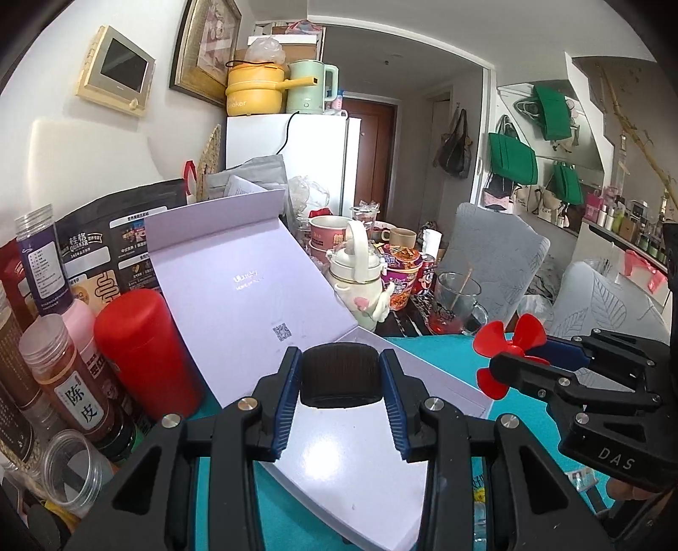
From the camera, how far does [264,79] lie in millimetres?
672

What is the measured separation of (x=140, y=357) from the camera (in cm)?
20.0

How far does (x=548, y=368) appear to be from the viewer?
95mm

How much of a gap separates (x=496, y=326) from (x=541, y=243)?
2.131ft

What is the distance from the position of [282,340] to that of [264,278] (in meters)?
0.091

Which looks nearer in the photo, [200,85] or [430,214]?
[200,85]

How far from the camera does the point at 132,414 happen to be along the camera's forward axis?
0.756 ft

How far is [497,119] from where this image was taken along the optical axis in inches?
53.94

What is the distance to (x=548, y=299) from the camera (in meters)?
1.403

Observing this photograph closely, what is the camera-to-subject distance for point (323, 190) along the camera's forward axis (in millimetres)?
704

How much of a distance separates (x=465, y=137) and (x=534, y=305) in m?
1.435

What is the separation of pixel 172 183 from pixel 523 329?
15.70 inches

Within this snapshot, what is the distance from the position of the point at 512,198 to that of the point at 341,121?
1.521 m

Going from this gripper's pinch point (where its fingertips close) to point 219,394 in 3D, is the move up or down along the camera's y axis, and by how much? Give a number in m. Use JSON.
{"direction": "down", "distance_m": 0.077}

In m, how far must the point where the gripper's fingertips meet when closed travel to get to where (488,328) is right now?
0.092

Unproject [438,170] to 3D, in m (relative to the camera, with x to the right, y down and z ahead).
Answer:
(1.047, -1.211, 2.364)

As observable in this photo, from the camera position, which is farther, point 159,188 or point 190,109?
point 190,109

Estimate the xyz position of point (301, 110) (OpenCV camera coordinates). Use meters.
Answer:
(-0.134, -0.658, 0.805)

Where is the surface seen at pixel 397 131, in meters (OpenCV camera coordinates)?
(0.872, -2.254, 3.214)

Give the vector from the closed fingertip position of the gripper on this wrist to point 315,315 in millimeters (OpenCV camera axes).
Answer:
(-29, 3, 216)

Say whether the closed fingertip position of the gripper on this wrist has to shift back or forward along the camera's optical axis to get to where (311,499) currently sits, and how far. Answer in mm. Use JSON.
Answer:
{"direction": "forward", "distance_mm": 30}

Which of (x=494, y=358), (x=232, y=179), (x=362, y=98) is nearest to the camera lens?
(x=494, y=358)

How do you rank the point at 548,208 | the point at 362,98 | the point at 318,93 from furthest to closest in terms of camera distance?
the point at 362,98
the point at 548,208
the point at 318,93

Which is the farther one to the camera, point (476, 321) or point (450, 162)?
point (450, 162)

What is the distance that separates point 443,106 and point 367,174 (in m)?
1.667

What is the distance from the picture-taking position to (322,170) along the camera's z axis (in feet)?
2.968

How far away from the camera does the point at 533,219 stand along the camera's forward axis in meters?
1.785
